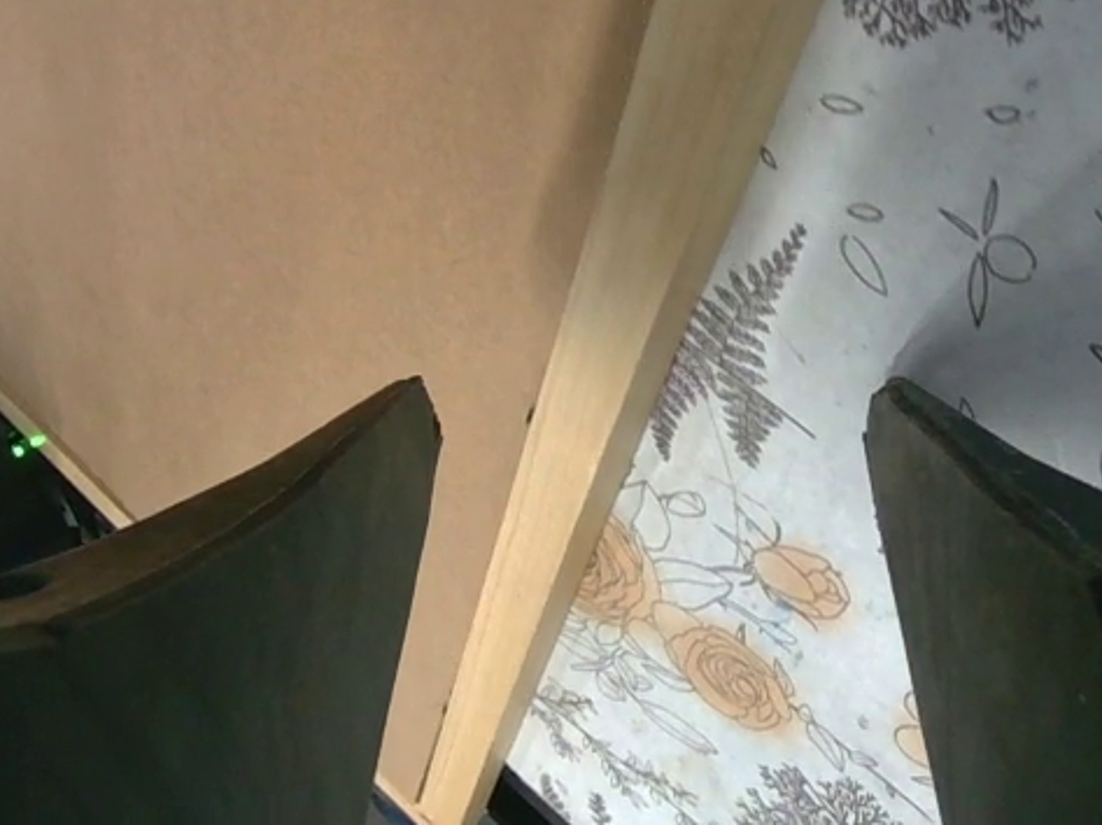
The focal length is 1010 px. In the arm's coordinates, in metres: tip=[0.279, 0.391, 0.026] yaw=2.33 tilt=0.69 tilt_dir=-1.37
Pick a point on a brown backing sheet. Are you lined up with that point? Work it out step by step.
Brown backing sheet: pixel (189, 85)
Going straight down, the gripper lands at: (725, 334)
Error right in the picture ≈ -0.126 m
Error up in the picture ≈ 0.021 m
Picture right, in the arm's axes = (cos(yaw), sin(yaw)) = (cos(2.33), sin(2.33)) = (-0.688, 0.725)
Picture up, in the arm's axes = (-sin(yaw), cos(yaw)) = (-0.725, -0.688)
Move = error right × picture right + error up × picture up = -0.126 × (-0.688, 0.725) + 0.021 × (-0.725, -0.688) = (0.071, -0.106) m
Target = tip + move = (0.279, 0.391) + (0.071, -0.106) = (0.350, 0.285) m
Distance to move = √(0.071² + (-0.106)²) = 0.128 m
Lined up (within 0.02 m)? 0.128 ≥ 0.02, so no
